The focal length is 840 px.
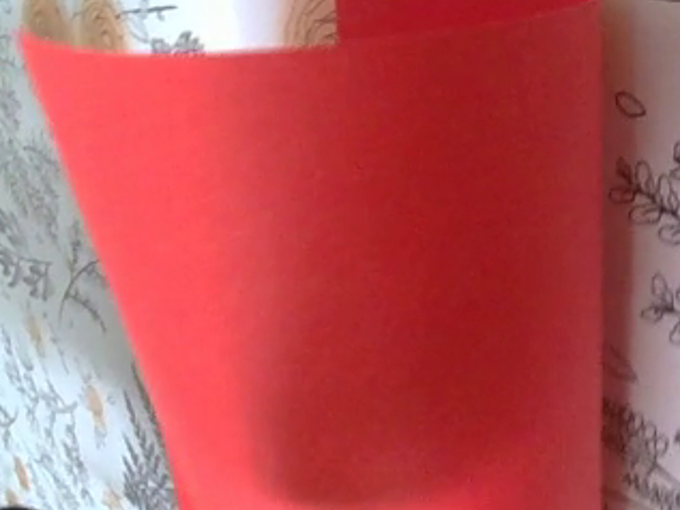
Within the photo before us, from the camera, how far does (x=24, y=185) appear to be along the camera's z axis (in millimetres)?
321

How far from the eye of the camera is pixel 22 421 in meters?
0.426

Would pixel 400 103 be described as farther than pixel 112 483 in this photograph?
No

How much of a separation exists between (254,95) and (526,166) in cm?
3.0

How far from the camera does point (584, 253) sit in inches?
3.96

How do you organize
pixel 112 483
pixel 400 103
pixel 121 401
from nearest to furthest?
pixel 400 103 → pixel 121 401 → pixel 112 483

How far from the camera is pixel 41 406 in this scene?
38.7 cm

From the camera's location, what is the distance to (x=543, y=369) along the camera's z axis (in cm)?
10.0

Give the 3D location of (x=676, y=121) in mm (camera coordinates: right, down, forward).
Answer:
(42, -17, 100)

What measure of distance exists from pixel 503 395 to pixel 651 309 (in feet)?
0.088

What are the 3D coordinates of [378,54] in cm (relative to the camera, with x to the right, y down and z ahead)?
(0.4, -1.9, 7.9)

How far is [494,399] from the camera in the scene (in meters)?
0.098

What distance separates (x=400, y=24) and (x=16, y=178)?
0.234 m

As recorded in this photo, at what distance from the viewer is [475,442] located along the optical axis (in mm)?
100

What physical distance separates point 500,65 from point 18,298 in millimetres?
327

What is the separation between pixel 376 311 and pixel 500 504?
0.109ft

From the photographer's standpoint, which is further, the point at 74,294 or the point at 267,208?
the point at 74,294

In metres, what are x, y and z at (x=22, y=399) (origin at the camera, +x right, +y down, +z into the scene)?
(-0.149, 0.068, 0.410)

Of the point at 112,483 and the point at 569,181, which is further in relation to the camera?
the point at 112,483

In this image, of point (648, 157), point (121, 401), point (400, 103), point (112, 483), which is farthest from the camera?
point (112, 483)

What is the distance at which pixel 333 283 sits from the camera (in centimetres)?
9.0

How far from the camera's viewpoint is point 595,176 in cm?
10.0

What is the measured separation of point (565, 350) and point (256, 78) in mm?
50
